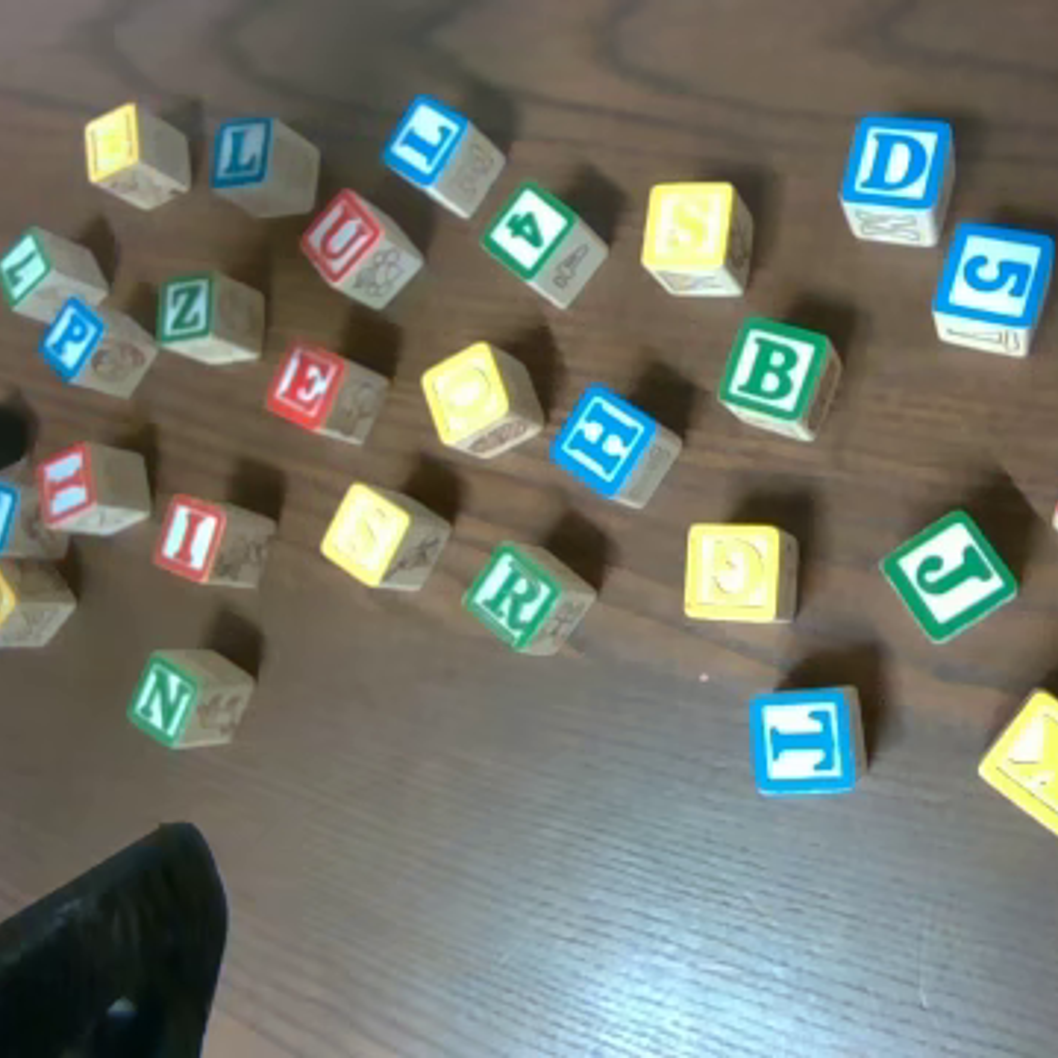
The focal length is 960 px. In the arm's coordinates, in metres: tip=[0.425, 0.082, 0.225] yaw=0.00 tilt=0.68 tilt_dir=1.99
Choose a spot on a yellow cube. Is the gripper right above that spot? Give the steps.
Yellow cube: pixel (1053, 762)
Going straight down, the gripper lands at: (894, 758)
Error right in the image ≈ 0.047 m
Error up in the image ≈ 0.001 m
Image right, in the arm's axes = (cos(yaw), sin(yaw)) = (cos(0.00), sin(0.00)) = (1.000, 0.000)
Image up, in the arm's axes = (-sin(yaw), cos(yaw)) = (0.000, 1.000)
Move = error right × image right + error up × image up = 0.047 × (1.000, 0.000) + 0.001 × (0.000, 1.000) = (0.047, 0.001) m
Target = tip + move = (0.425, 0.082) + (0.047, 0.001) = (0.472, 0.083) m
Distance to move = √(0.047² + 0.001²) = 0.047 m
Lined up (within 0.02 m)? 0.047 ≥ 0.02, so no
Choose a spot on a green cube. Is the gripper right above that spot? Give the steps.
Green cube: pixel (950, 577)
Going straight down, the gripper lands at: (894, 758)
Error right in the image ≈ 0.021 m
Error up in the image ≈ 0.054 m
Image right, in the arm's axes = (cos(yaw), sin(yaw)) = (cos(0.00), sin(0.00)) = (1.000, 0.000)
Image up, in the arm's axes = (-sin(yaw), cos(yaw)) = (0.000, 1.000)
Move = error right × image right + error up × image up = 0.021 × (1.000, 0.000) + 0.054 × (0.000, 1.000) = (0.021, 0.054) m
Target = tip + move = (0.425, 0.082) + (0.021, 0.054) = (0.446, 0.136) m
Distance to move = √(0.021² + 0.054²) = 0.058 m
Lined up (within 0.02 m)? 0.058 ≥ 0.02, so no
